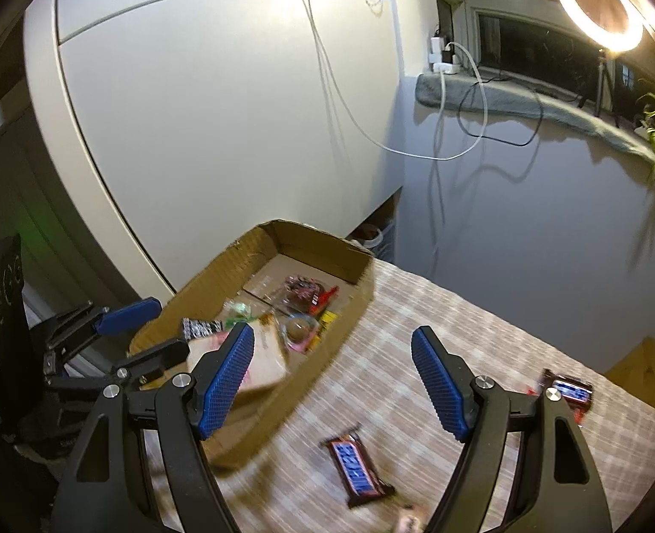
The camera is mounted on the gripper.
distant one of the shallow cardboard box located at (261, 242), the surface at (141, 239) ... shallow cardboard box located at (261, 242)
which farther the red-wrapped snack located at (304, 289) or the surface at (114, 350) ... surface at (114, 350)
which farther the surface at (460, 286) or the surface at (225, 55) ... surface at (460, 286)
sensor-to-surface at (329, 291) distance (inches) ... 11
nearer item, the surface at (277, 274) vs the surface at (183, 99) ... surface at (183, 99)
